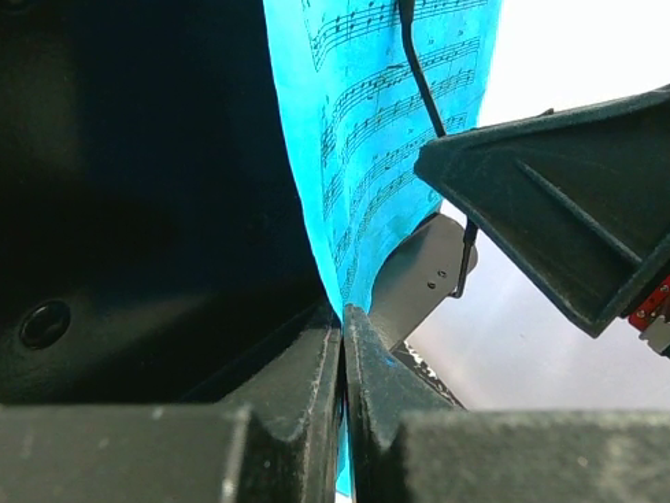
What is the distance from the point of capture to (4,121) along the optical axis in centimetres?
8.9

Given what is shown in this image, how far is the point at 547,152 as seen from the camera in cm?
15.2

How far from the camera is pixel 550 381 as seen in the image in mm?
714

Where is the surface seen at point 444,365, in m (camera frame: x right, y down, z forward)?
(0.179, 0.185, 0.870)

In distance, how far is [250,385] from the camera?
0.089 m

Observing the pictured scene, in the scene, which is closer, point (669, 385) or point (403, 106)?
point (403, 106)

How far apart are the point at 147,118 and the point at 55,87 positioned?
20 mm

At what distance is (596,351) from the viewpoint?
655mm

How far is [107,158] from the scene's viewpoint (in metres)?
0.108

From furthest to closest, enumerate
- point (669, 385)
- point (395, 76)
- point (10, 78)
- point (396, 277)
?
point (669, 385)
point (396, 277)
point (395, 76)
point (10, 78)

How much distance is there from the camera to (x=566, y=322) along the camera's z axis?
0.685 m

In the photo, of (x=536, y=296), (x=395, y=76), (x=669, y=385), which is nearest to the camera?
(x=395, y=76)

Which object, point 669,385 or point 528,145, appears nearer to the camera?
point 528,145

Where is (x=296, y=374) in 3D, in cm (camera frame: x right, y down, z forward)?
(-0.7, 2.1, 9.3)

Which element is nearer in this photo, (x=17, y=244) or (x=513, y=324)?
(x=17, y=244)

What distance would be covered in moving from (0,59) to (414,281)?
0.194 metres

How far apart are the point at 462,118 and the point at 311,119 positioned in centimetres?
16.3

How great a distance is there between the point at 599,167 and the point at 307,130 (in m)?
0.084

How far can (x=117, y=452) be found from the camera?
0.032m

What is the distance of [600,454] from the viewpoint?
0.031 meters

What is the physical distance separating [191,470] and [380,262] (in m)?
0.209

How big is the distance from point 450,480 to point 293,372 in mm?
65

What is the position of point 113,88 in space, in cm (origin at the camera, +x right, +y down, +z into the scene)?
(-4.2, -3.1, 10.3)
